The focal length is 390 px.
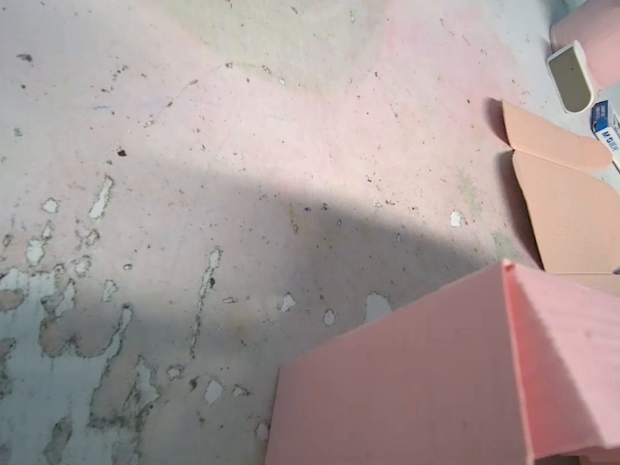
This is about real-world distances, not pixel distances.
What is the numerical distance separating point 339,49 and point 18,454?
240 mm

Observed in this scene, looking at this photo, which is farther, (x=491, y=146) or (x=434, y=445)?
(x=491, y=146)

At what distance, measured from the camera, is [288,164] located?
7.85 inches

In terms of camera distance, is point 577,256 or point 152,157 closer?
point 152,157

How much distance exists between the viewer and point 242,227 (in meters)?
0.173

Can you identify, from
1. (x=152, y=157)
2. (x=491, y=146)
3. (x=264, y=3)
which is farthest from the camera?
(x=491, y=146)

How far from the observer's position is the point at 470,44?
1.174ft

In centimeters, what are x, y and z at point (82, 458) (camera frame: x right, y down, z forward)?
(-7.2, 6.6, 11.4)

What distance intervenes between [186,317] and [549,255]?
0.999 ft

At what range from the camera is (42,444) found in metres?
0.110

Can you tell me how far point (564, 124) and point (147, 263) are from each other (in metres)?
0.461

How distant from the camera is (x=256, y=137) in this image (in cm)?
19.3

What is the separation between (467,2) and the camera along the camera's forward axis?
1.237ft

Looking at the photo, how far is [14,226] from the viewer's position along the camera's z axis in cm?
12.5

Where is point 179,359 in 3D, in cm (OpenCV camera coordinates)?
(-4.9, 4.5, 14.0)

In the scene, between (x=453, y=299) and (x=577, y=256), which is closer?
(x=453, y=299)

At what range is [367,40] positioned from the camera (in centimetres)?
27.0

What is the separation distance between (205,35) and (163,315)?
12.6 cm

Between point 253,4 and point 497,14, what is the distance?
11.63 inches

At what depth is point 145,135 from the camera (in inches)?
6.31

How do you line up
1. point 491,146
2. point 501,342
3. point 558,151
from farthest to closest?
point 558,151
point 491,146
point 501,342

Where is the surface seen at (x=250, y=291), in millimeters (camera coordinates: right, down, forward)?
(-26, 25, 165)

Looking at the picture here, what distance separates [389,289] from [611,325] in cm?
11.6
